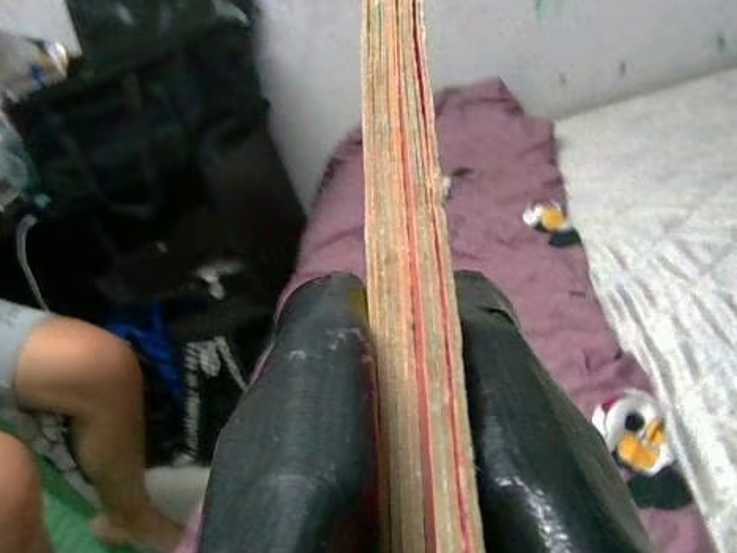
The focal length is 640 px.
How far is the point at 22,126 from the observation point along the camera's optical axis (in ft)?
3.884

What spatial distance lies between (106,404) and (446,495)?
98.7 centimetres

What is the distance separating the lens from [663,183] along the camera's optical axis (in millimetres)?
994

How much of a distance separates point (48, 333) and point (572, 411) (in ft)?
3.199

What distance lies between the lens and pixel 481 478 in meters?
0.064

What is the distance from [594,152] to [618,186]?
17.5 centimetres

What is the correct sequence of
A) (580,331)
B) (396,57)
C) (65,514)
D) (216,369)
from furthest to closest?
(216,369)
(65,514)
(580,331)
(396,57)

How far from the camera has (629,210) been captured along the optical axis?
96.7 centimetres

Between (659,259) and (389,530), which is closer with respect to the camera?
(389,530)

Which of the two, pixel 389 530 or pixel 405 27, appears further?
pixel 405 27

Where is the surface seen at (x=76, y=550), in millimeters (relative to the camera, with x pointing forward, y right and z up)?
(1103, -506, -474)

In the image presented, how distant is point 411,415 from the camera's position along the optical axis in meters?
0.069

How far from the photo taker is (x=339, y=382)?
66mm

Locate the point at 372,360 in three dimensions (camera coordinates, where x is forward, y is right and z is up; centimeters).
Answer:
(7.3, 0.0, -0.9)

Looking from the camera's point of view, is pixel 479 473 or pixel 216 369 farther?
pixel 216 369

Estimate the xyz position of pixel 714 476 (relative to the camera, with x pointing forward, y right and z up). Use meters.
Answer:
(0.548, 0.289, -0.167)

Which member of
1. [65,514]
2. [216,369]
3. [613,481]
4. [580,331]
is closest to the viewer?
[613,481]

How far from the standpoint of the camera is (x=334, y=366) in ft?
0.223

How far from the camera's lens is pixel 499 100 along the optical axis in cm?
133.4

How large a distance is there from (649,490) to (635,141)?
0.805 meters

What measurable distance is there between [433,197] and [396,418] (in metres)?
0.030

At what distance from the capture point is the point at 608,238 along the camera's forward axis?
0.918 metres

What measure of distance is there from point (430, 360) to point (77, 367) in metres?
0.954
